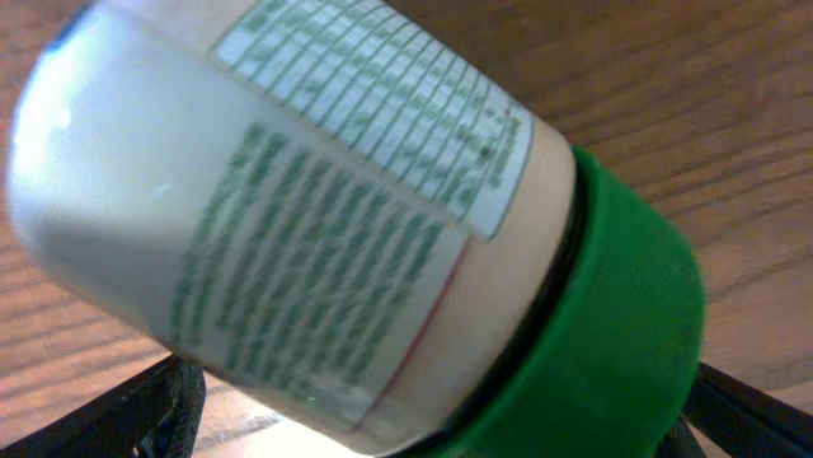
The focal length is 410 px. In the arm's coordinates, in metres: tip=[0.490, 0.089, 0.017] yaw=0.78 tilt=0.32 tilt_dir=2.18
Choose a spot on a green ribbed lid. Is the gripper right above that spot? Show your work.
Green ribbed lid: pixel (588, 402)
Spot straight below the gripper: (398, 340)
Offset right in the picture ~ 0.025 m
Offset up in the picture ~ 0.014 m (measured parallel to the ground, though from here the point appears below the landing spot)
Picture right, in the arm's axes = (cos(yaw), sin(yaw)) = (cos(0.78), sin(0.78)) = (0.711, 0.703)
Picture up, in the arm's axes = (-sin(yaw), cos(yaw)) = (-0.703, 0.711)
Move = offset right * picture right + offset up * picture up = 0.025 * (0.711, 0.703) + 0.014 * (-0.703, 0.711) = (0.008, 0.028) m
Target = tip + move = (0.490, 0.089) + (0.008, 0.028) = (0.498, 0.117) m
Length of the move = sqrt(0.008**2 + 0.028**2) = 0.029 m
Lined up (within 0.02 m)? 0.029 >= 0.02, so no
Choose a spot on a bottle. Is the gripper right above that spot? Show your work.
Bottle: pixel (292, 191)
Spot straight below the gripper: (398, 340)
Offset right in the picture ~ -0.016 m
Offset up in the picture ~ 0.044 m
Picture right, in the arm's axes = (cos(yaw), sin(yaw)) = (cos(0.78), sin(0.78)) = (0.711, 0.703)
Picture up, in the arm's axes = (-sin(yaw), cos(yaw)) = (-0.703, 0.711)
Move = offset right * picture right + offset up * picture up = -0.016 * (0.711, 0.703) + 0.044 * (-0.703, 0.711) = (-0.042, 0.020) m
Target = tip + move = (0.490, 0.089) + (-0.042, 0.020) = (0.448, 0.109) m
Length of the move = sqrt((-0.042)**2 + 0.020**2) = 0.047 m
Lined up (within 0.02 m)? 0.047 >= 0.02, so no
